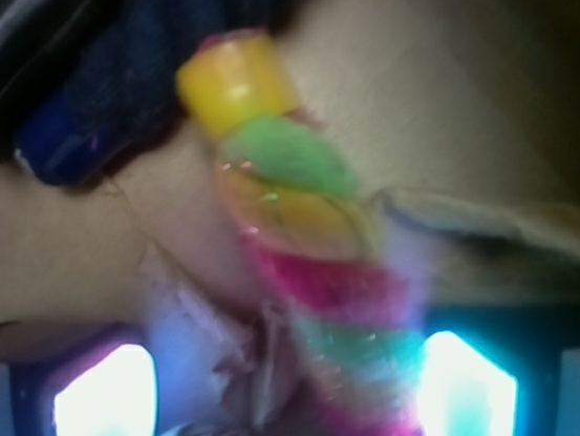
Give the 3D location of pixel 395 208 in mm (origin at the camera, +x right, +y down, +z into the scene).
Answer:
(20, -2, 65)

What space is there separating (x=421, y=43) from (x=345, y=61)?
1.5cm

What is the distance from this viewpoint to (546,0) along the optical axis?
0.065 metres

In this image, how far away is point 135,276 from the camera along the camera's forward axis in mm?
62

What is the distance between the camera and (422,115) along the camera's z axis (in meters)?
0.066

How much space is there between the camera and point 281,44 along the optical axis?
0.206 feet

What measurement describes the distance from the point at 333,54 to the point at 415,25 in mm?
17

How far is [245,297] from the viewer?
64mm

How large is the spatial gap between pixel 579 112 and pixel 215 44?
0.072m

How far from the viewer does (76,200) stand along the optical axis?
0.197 feet

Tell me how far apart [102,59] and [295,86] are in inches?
1.29

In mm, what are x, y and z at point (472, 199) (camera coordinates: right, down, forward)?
(35, -4, 68)

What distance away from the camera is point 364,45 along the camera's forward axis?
0.064 m

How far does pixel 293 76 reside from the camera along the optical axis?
0.063m

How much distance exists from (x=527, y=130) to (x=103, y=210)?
0.271 ft

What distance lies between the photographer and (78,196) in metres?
0.060

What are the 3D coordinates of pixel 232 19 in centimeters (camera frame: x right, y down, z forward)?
(-0.9, -3.2, 5.4)

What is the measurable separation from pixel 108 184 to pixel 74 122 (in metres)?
0.013
